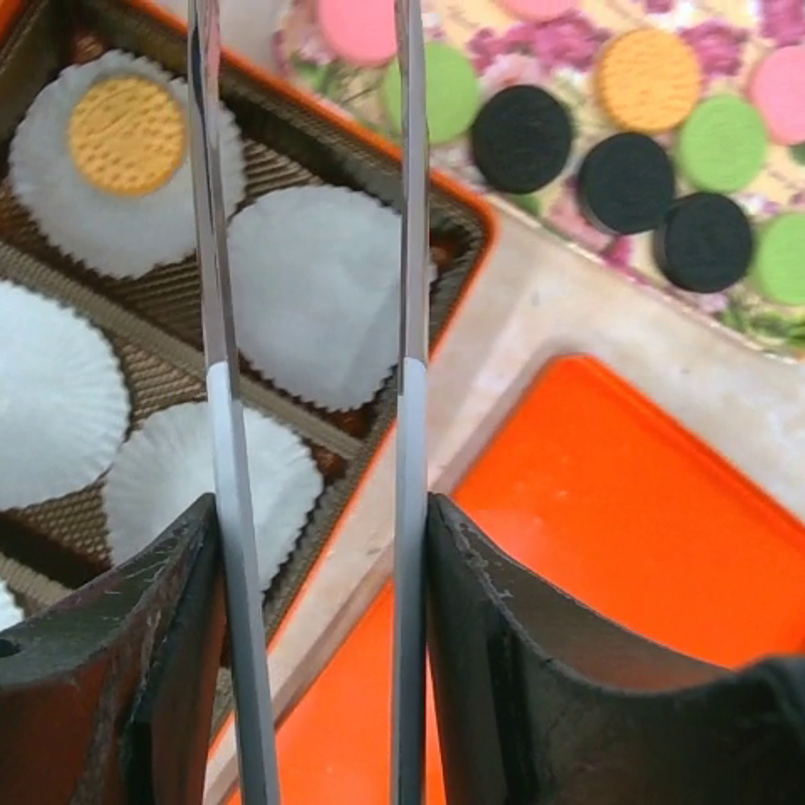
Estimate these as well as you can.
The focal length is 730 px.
> Is the orange cookie at (646, 74) closest to the right or left edge of the photo?
right
> A person stands across from the camera looking straight at it. To that person, is the black cookie at (522, 129) on the right or left side of the orange cookie at (646, 74)?
right
> If horizontal pixel positions are counted from the image's left edge, is the black cookie at (522, 129)'s value smaller or larger than the gripper's?
larger
